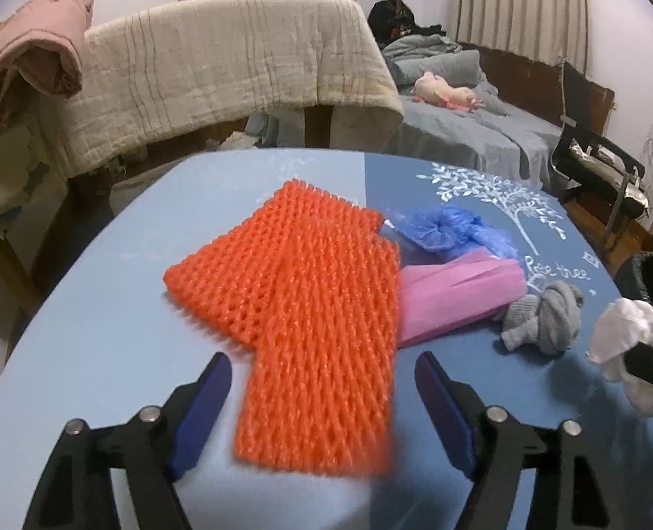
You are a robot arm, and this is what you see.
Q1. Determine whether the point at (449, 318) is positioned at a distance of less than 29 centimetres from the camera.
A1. Yes.

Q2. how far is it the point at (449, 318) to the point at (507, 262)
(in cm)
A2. Roughly 5.5 centimetres in a straight line.

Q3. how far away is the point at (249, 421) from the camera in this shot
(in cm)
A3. The depth is 10.0 centimetres.

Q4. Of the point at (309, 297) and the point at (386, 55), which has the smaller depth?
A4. The point at (309, 297) sits closer.

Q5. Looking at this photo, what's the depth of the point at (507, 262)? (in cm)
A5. Somewhere near 15.5 centimetres.

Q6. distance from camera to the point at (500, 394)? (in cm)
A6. About 12.9 centimetres.

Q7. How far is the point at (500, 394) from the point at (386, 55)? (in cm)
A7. Around 190.7 centimetres, point to point.

